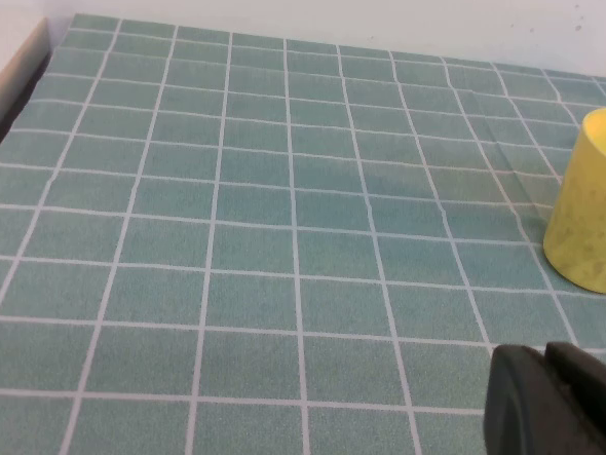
Estimate the depth separation of the yellow cup at [595, 213] relative to the spot at pixel [574, 396]. Use cm. Number only. (Use 'N/A' if it's out of view.)
=> 23.5
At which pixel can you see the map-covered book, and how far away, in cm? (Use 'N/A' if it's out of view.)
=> N/A
Of the spot at pixel [459, 28] and the spot at pixel [249, 115], which has the smaller depth?
=> spot at pixel [249, 115]
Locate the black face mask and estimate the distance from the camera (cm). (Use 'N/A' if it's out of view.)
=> N/A
